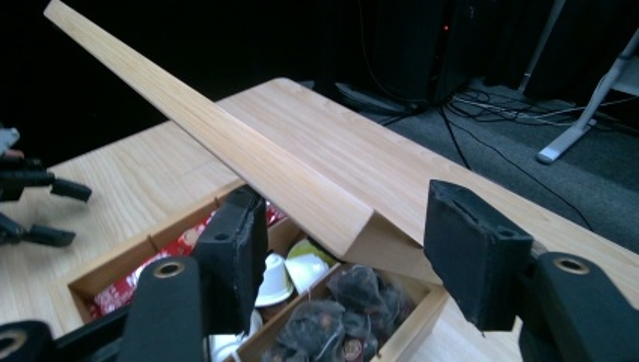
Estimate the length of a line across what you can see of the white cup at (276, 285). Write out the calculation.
Physical span: about 3.6 cm
Opposite edges: (272, 304), (283, 260)
Span in the image = sqrt((283 - 272)^2 + (304 - 260)^2) = 45 px
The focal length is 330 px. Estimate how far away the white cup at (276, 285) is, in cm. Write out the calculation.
Distance = focal length * physical span / span in the image = 330 * 3.6 / 45 = 26.4 cm
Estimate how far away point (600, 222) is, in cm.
120.3
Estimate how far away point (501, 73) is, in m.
1.947
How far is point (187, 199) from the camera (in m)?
0.431
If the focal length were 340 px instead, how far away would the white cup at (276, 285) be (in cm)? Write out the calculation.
Distance = focal length * physical span / span in the image = 340 * 3.6 / 45 = 27.2 cm
